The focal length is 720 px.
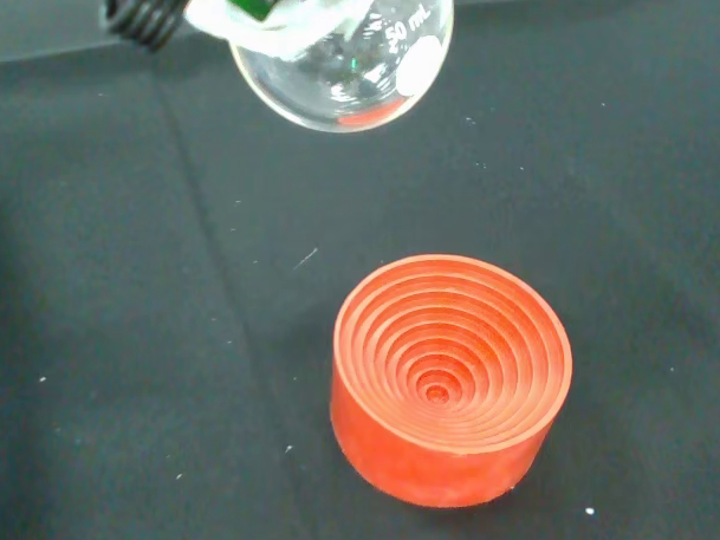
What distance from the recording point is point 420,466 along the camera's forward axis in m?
0.277

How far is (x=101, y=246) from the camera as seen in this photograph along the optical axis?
37.3 centimetres

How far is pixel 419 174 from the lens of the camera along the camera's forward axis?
42.9 cm

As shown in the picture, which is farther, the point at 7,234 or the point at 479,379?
the point at 7,234

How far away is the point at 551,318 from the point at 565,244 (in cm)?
10.5

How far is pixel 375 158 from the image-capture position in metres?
0.435

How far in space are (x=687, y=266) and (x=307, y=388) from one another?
0.222 metres

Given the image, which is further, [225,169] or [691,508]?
[225,169]

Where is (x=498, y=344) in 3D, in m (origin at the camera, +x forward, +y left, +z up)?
(0.318, -0.061, -0.033)

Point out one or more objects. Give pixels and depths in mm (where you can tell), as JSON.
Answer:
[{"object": "flask", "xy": [345, 69]}, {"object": "stand", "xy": [452, 378], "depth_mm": 325}]

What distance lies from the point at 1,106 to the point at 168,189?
0.124m

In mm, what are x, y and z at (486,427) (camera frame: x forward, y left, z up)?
(288, -50, -63)

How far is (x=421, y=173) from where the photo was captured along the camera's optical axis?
0.430m

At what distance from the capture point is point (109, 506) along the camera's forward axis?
0.943 ft

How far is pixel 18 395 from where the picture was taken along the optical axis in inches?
12.43

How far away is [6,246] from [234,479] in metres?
0.175

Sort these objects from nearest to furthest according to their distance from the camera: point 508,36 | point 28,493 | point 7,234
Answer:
point 28,493, point 7,234, point 508,36

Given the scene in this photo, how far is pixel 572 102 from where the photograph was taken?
0.488m
